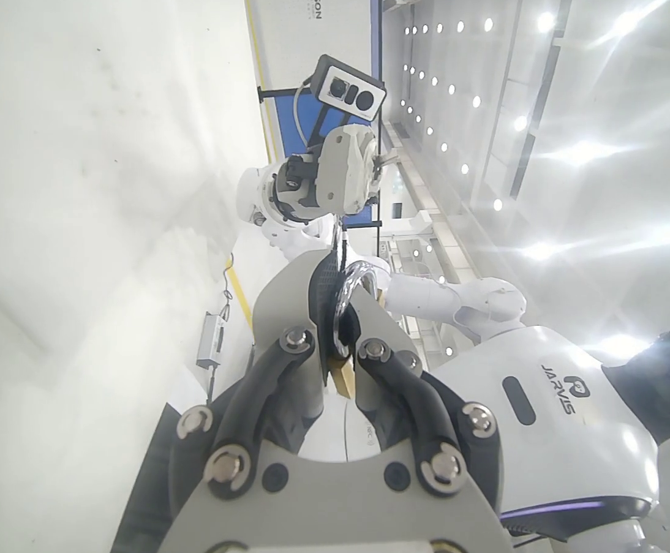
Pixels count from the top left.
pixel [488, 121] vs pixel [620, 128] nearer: pixel [620, 128]
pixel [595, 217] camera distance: 2.90 m
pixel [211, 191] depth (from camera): 0.39 m
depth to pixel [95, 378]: 0.20 m
